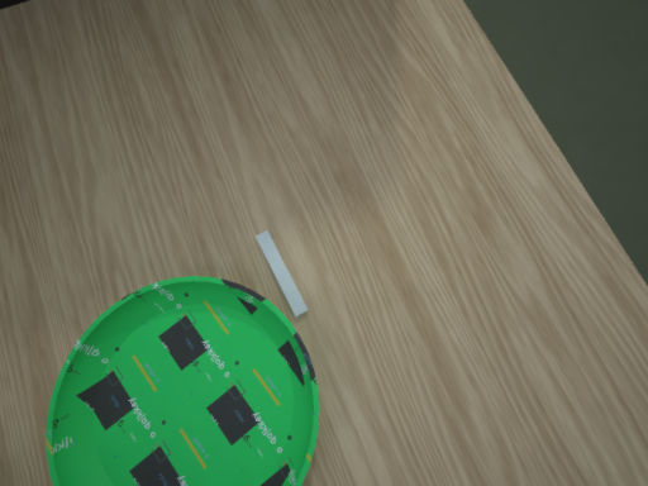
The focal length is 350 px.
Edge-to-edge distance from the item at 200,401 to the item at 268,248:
1.4 cm
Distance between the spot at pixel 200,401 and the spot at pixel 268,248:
12.5 cm
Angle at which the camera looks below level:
76°
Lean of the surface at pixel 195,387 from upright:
90°
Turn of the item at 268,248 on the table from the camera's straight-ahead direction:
28°
